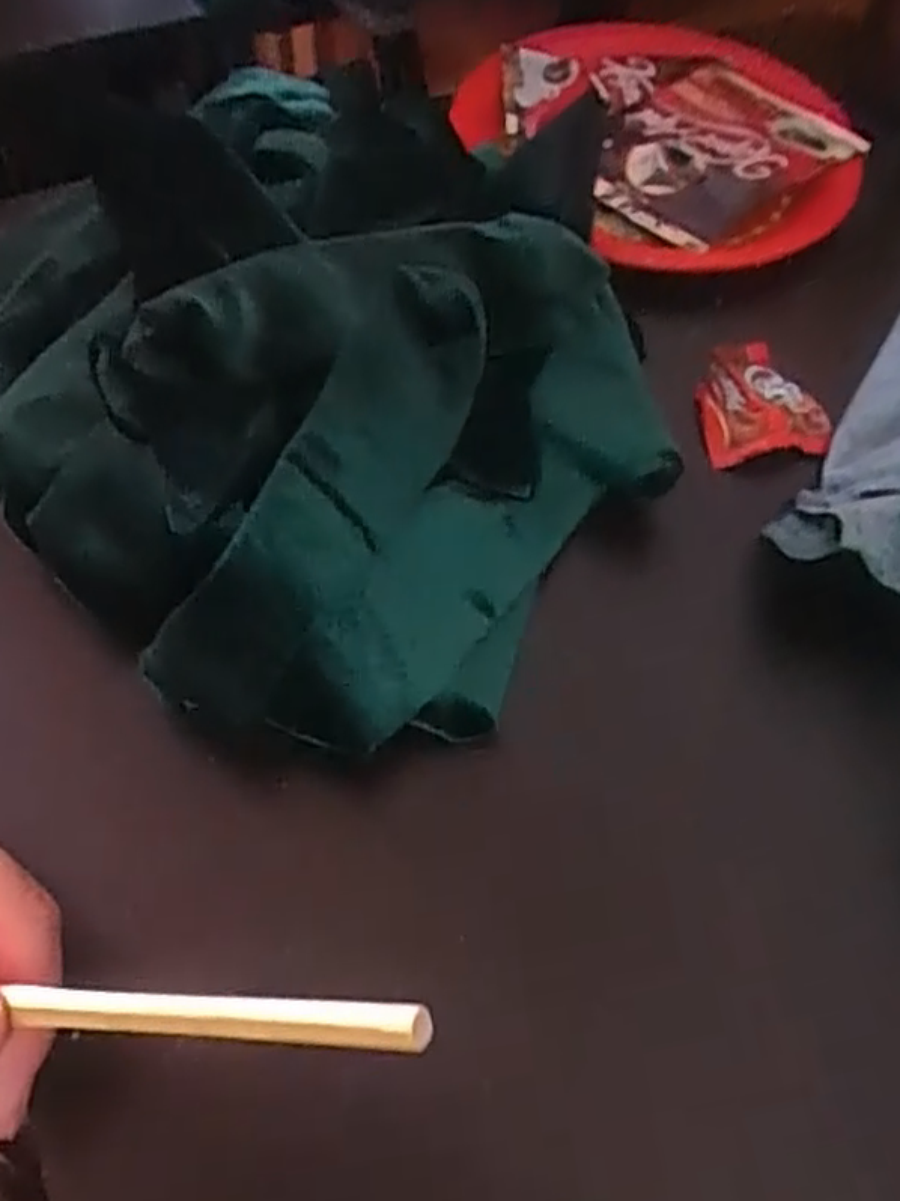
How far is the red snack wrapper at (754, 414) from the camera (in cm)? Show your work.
Edges: (697, 415), (828, 416)
Actual span ≈ 4.4 cm
Apparent span = sqrt((828 - 697)^2 + (416 - 415)^2) = 131 px
Focal length ≈ 960 px
Depth = focal length * actual span / apparent span = 960 * 4.4 / 131 = 32.2 cm
